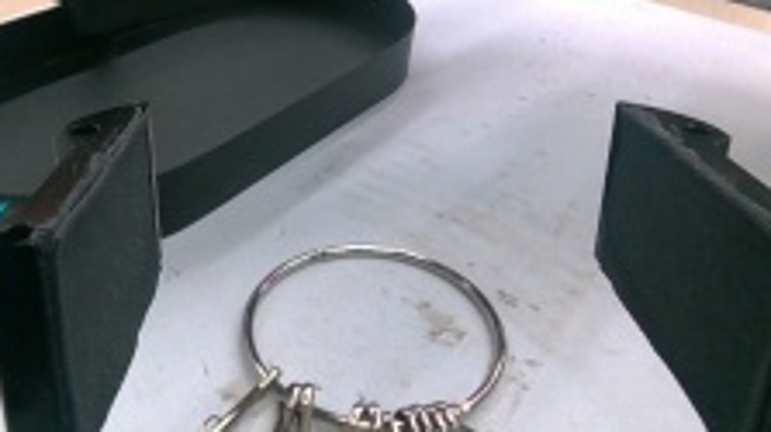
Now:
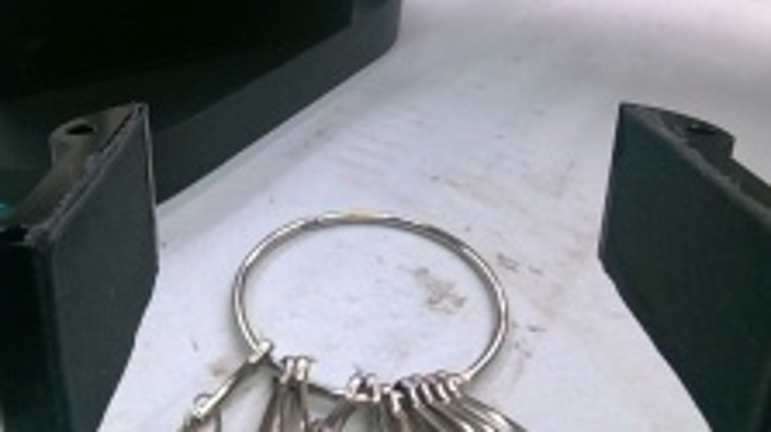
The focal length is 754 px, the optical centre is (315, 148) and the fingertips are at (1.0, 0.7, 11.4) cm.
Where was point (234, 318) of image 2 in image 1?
[244, 344]
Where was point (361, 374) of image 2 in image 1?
[364, 402]
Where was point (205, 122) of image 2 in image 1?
[222, 149]
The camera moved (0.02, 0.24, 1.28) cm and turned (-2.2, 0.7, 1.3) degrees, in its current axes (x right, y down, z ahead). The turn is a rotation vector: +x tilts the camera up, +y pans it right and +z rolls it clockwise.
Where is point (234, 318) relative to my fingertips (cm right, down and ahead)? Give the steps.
Same point in image 1: (244, 344)
Lens distortion: small
Without the rotation = (244, 344) rotated by (2.2, -0.7, -1.3) degrees = (239, 315)
Disparity in x = 239 - 234 = 5 px, too small to triangulate
Depth by eye ≈ 23.6 cm
Right of the camera = (x - centre x) * depth / focal length = (234 - 315) * 23.6 / 754 = -2.5 cm
Down from the camera = (y - centre y) * depth / focal length = (318 - 148) * 23.6 / 754 = 5.3 cm
Offset = (right, down, depth) - fingertips = (-2.5, 5.3, 23.6) - (1.0, 0.7, 11.4) = (-3.5, 4.6, 12.2) cm
Would the fingertips close on that exact spot? no
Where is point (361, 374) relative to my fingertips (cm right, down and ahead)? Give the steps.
Same point in image 1: (364, 402)
Lens distortion: small
Without the rotation = (364, 402) rotated by (2.2, -0.7, -1.3) degrees = (360, 369)
Disparity in y = 369 - 374 = -5 px, too small to triangulate
Depth by eye ≈ 21.0 cm
Right of the camera = (x - centre x) * depth / focal length = (361 - 315) * 21.0 / 754 = 1.3 cm
Down from the camera = (y - centre y) * depth / focal length = (374 - 148) * 21.0 / 754 = 6.3 cm
Offset = (right, down, depth) - fingertips = (1.3, 6.3, 21.0) - (1.0, 0.7, 11.4) = (0.3, 5.6, 9.6) cm
Would the fingertips close on that exact spot? no
